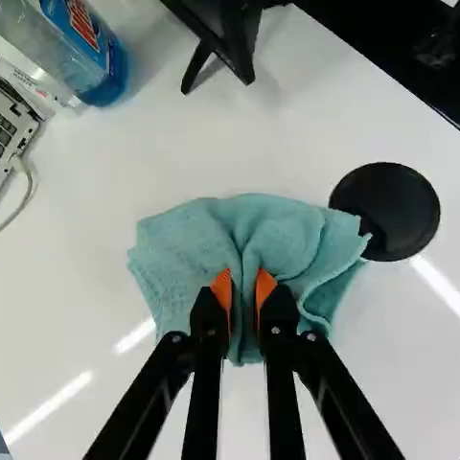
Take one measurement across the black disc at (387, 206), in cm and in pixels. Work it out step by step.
Real span ≈ 8.8 cm
Edge pixels: (360, 166), (417, 251)
Span in the image = sqrt((417 - 360)^2 + (251 - 166)^2) = 102 px
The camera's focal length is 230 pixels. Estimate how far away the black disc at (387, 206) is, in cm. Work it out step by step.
Distance from the camera = focal length * real span / span in the image = 230 * 8.8 / 102 = 19.8 cm
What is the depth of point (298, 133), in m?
0.225
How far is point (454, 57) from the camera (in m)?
0.208
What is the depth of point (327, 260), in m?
0.164
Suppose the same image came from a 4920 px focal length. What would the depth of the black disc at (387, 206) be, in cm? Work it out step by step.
Distance from the camera = focal length * real span / span in the image = 4920 * 8.8 / 102 = 424.5 cm
